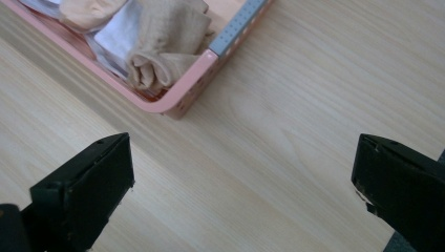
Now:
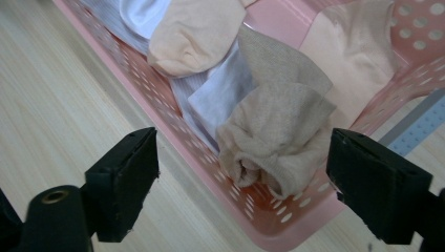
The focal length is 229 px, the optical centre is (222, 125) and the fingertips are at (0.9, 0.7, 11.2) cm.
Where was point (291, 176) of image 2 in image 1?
[172, 64]
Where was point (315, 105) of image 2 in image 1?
[188, 15]
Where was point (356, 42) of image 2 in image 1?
out of view
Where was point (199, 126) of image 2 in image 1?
[113, 64]
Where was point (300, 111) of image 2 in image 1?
[172, 16]
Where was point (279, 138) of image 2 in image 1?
[155, 34]
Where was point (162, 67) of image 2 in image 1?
[72, 22]
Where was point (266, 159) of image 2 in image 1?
[149, 53]
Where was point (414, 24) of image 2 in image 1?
out of view
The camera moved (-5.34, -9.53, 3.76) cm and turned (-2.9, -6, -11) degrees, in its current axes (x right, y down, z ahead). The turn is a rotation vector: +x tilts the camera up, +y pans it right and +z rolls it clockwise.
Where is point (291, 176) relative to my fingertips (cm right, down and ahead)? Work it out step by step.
Match in image 1: (172, 64)
Lens distortion: small
With the camera's turn undone = (172, 64) rotated by (2.9, 6, 11) degrees = (210, 46)
Parallax in y = 46 - 176 = -130 px
Pixels from centre = 46 - 125 = -79 px
Depth = (focal length × move down - pixels from centre × move ahead) / parallax = (229 × (-9.53) - (-79) × 3.76) / (-130) = (-2182.37 - (-297.04)) / (-130) = -1885.33 / (-130) = 14.5 cm
Right of the camera = (x - centre x) × depth / focal length = (291 - 222) × 14.5 / 229 = 4.4 cm
Down from the camera = (y - centre y) × depth / focal length = (176 - 125) × 14.5 / 229 = 3.2 cm
Offset = (right, down, depth) - fingertips = (4.4, 3.2, 14.5) - (0.9, 0.7, 11.2) = (3.5, 2.5, 3.3) cm
Would closing now pinch that exact spot? no
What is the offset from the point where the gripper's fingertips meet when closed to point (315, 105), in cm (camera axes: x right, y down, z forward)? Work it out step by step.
Match in image 1: (188, 15)
Lens distortion: small
With the camera's turn undone = (188, 15) rotated by (2.9, 6, 11) degrees = (235, -1)
Parallax in y = -1 - 105 = -106 px
Pixels from centre = -1 - 125 = -126 px
Depth = (focal length × move down - pixels from centre × move ahead) / parallax = (229 × (-9.53) - (-126) × 3.76) / (-106) = (-2182.37 - (-473.76)) / (-106) = -1708.61 / (-106) = 16.1 cm
Right of the camera = (x - centre x) × depth / focal length = (315 - 222) × 16.1 / 229 = 6.5 cm
Down from the camera = (y - centre y) × depth / focal length = (105 - 125) × 16.1 / 229 = -1.4 cm
Offset = (right, down, depth) - fingertips = (6.5, -1.4, 16.1) - (0.9, 0.7, 11.2) = (5.6, -2.1, 4.9) cm
Would closing now pinch that exact spot? no
